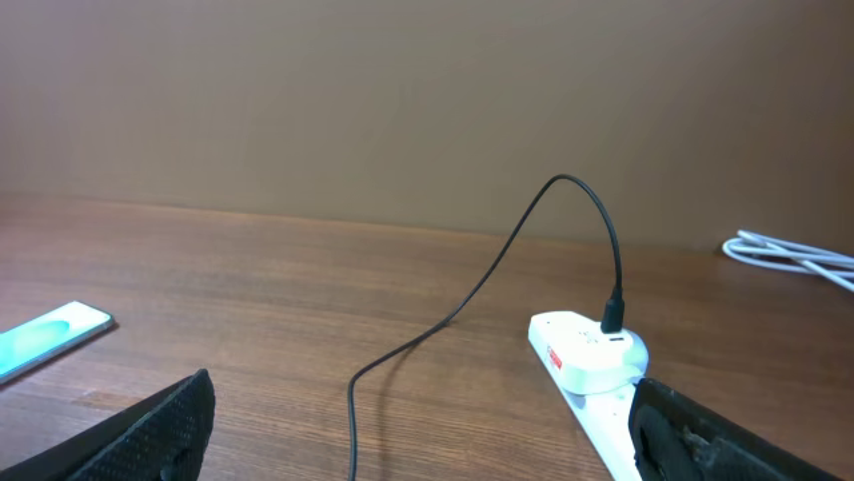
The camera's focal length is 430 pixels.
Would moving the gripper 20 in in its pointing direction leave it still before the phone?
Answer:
No
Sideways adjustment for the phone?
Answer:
To be in line with the phone, the fingertips should slide 13.4 in to the left.
